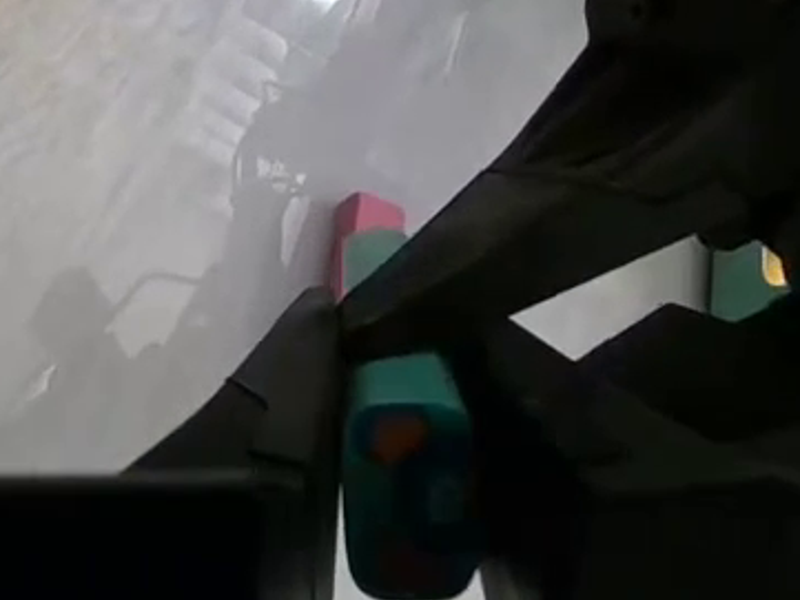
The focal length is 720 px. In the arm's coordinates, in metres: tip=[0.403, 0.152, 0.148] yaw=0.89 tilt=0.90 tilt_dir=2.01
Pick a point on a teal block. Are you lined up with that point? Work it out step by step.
Teal block: at (400, 443)
Going straight down, the gripper lands at: (379, 332)
Offset right in the image ≈ -0.014 m (measured parallel to the ground, though from here the point appears right of the landing spot)
Offset up in the image ≈ -0.019 m
Image right, in the arm's axes = (cos(yaw), sin(yaw)) = (cos(0.89), sin(0.89)) = (0.629, 0.777)
Image up, in the arm's axes = (-sin(yaw), cos(yaw)) = (-0.777, 0.629)
Move = offset right × image right + offset up × image up = -0.014 × (0.629, 0.777) + (-0.019) × (-0.777, 0.629) = (0.006, -0.023) m
New position = tip + move = (0.403, 0.152) + (0.006, -0.023) = (0.409, 0.129) m
Distance to move = √(0.006² + (-0.023)²) = 0.024 m
Lined up (within 0.02 m)? 0.024 ≥ 0.02, so no
